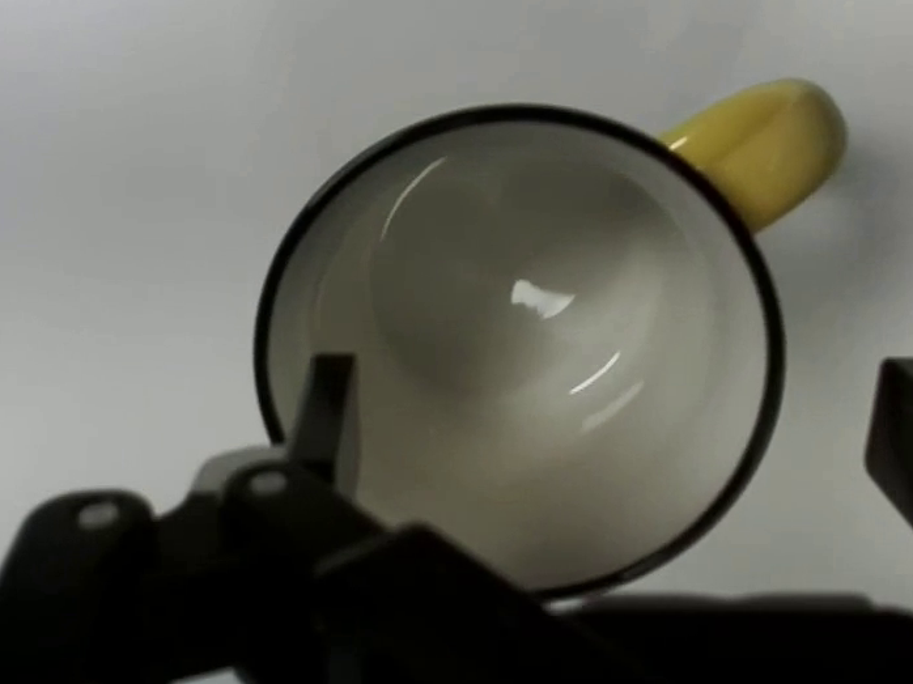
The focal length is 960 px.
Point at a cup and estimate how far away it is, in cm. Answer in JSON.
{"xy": [519, 259], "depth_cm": 25.8}
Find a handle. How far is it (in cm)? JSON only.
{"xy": [764, 141], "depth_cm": 19.5}
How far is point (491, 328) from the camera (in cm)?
26.3
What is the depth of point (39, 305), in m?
0.283
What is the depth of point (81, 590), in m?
0.095
